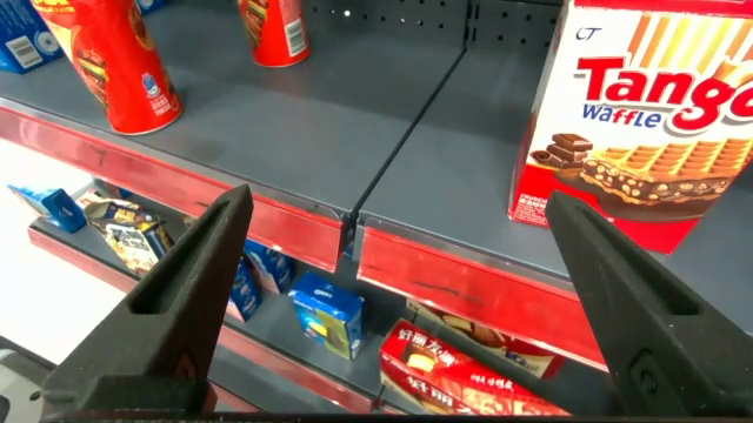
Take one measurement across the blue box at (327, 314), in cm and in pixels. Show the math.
Actual size ~ 13.2 cm
Edge pixels: (289, 294), (363, 333)
Size in the image = sqrt((363 - 289)**2 + (333 - 294)**2) = 84 px
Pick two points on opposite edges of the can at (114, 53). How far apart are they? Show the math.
Actual size ~ 6.6 cm
Edge pixels: (80, 75), (147, 32)
Size in the image = sqrt((147 - 80)**2 + (75 - 32)**2) = 80 px
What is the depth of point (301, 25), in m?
0.429
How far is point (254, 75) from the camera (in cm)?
43.1
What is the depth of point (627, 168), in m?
0.214
